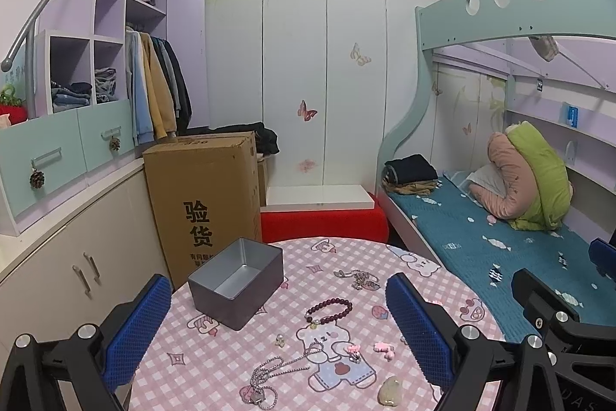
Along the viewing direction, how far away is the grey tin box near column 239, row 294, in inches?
The grey tin box near column 239, row 294 sits about 13.5 in away.
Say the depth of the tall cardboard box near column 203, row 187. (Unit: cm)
Approximately 102.7 cm.
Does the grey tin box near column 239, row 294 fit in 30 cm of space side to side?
Yes.
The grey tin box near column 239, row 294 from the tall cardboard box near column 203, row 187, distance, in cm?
The distance is about 75.1 cm.
